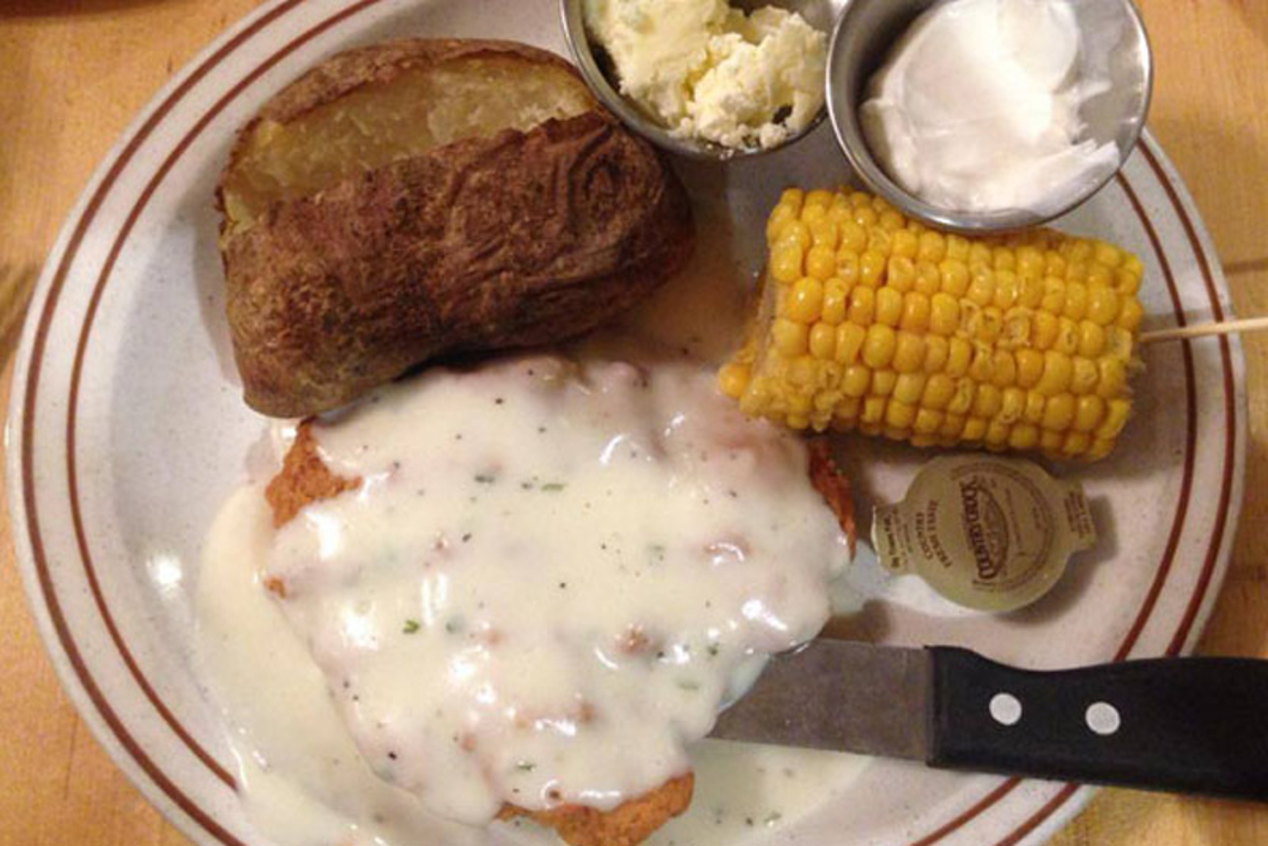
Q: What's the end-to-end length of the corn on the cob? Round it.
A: 0.08 m
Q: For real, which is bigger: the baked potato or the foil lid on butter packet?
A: the baked potato
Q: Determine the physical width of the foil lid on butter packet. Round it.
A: 0.04 m
